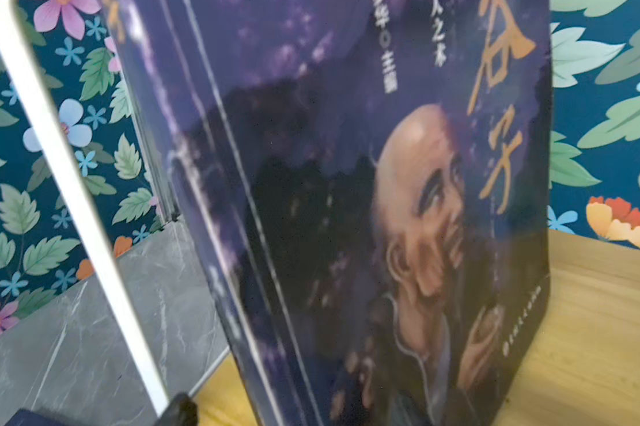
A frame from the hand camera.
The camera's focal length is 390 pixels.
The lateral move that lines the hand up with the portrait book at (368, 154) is 2.0 cm to the right.
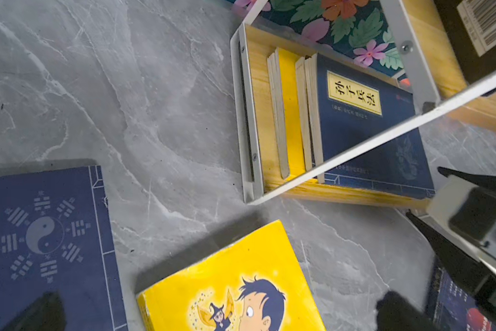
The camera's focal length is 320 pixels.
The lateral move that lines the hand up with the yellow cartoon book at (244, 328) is 2.1 cm to the right.
